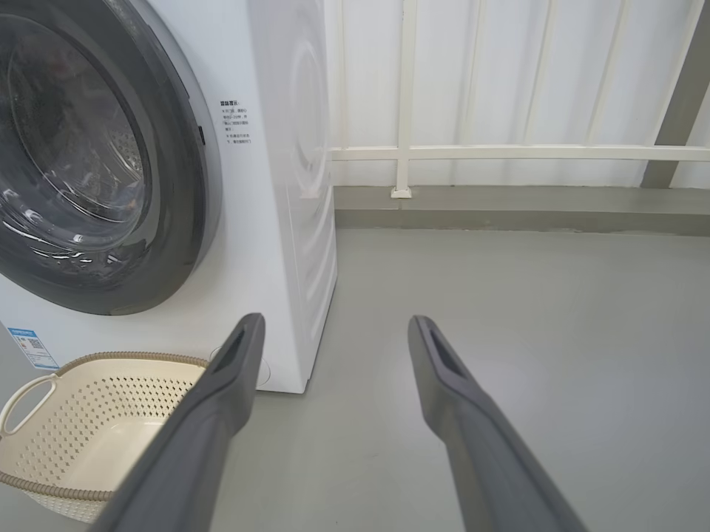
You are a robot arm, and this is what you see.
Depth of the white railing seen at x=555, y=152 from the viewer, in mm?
~1174 mm
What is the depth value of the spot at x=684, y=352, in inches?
~28.6 in
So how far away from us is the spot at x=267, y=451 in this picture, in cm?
~55.0 cm
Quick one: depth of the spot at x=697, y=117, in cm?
~111.7 cm
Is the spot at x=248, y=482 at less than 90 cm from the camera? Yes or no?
yes
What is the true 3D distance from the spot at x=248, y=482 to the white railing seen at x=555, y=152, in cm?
~121.4 cm
